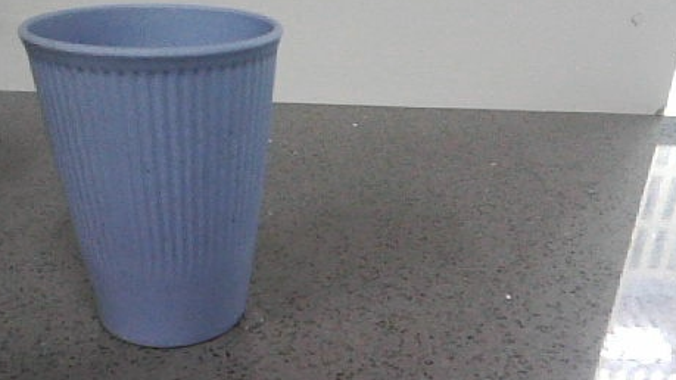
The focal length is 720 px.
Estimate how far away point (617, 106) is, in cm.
53.2
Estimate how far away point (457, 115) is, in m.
0.53
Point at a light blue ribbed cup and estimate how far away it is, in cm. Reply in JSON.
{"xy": [161, 173], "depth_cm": 22.1}
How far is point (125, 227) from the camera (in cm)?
23.3
